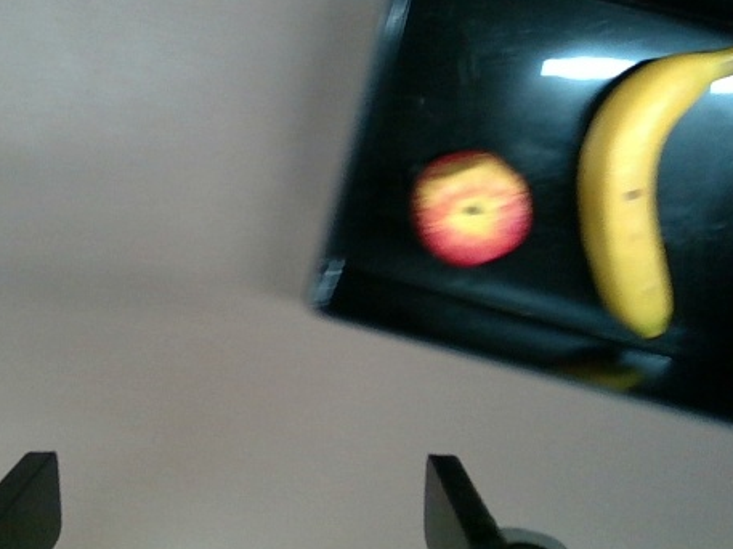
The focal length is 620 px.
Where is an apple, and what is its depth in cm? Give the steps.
Pixel: (470, 198)
Opposite edges: (413, 208), (531, 208)
Apparent size = 531 − 413 = 118 px
True size ≈ 7.1 cm
Depth = focal length × true size / apparent size = 620 × 7.1 / 118 = 37.3 cm
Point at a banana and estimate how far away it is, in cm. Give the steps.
Pixel: (634, 121)
Opposite edges: (603, 299), (688, 53)
Apparent size = √((688 − 603)² + (299 − 53)²) = 260 px
True size ≈ 16.5 cm
Depth = focal length × true size / apparent size = 620 × 16.5 / 260 = 39.3 cm
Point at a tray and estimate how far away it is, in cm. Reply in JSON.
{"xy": [523, 0], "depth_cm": 41.1}
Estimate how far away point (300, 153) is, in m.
0.454
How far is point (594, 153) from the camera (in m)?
0.401
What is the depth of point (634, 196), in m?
0.389
